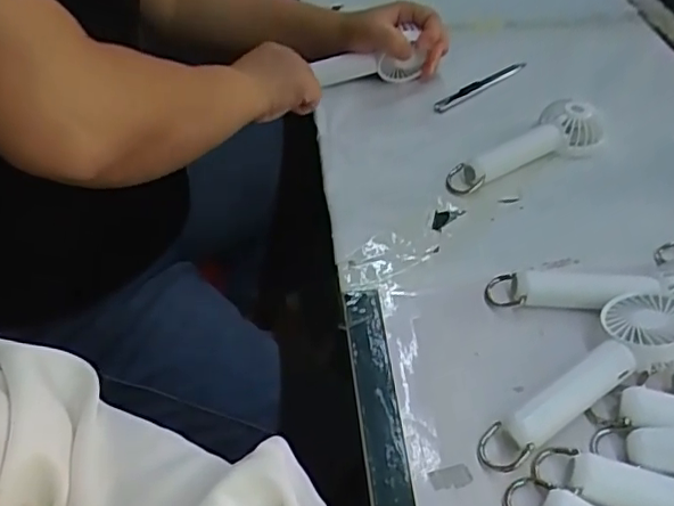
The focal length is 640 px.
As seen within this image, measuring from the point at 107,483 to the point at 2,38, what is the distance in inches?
9.00

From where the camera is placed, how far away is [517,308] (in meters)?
0.448

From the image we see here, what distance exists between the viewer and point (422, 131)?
0.585 meters

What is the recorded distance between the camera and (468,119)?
619 millimetres

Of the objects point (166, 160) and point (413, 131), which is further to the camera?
point (413, 131)

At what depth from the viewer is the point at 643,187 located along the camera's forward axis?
21.16 inches

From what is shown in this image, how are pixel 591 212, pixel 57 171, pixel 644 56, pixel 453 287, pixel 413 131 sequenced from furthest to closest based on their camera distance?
pixel 644 56
pixel 413 131
pixel 591 212
pixel 453 287
pixel 57 171

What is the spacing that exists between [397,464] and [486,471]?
5.1 centimetres

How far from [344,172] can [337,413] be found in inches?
17.90

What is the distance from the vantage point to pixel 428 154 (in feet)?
1.803

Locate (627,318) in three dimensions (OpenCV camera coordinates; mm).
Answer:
(189, 42, 416)

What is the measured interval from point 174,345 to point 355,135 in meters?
0.280

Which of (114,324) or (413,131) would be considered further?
(114,324)

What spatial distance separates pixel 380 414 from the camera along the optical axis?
1.305 ft

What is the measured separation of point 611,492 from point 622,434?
48 millimetres

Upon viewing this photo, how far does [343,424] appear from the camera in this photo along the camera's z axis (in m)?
0.894

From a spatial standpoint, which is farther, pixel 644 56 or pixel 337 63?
pixel 644 56

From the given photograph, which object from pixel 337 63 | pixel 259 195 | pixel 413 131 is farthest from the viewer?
pixel 259 195

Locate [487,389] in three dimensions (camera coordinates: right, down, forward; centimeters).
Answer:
(9.6, 8.6, 40.7)

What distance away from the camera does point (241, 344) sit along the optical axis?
0.694 meters

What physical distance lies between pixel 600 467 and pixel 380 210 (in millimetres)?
248

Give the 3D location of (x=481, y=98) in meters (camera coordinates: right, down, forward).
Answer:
(0.145, -0.155, 0.644)

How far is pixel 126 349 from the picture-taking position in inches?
25.50
